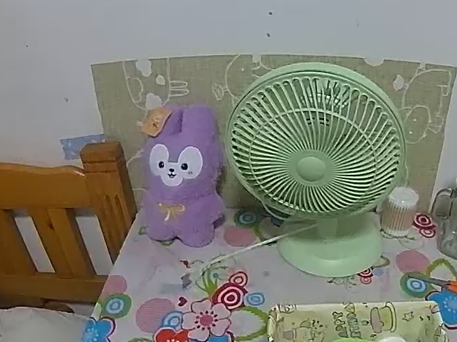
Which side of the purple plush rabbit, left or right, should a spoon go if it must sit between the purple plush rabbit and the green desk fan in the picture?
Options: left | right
right

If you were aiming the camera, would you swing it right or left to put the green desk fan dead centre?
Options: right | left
right

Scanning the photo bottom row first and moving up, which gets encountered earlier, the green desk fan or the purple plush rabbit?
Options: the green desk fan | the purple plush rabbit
the purple plush rabbit

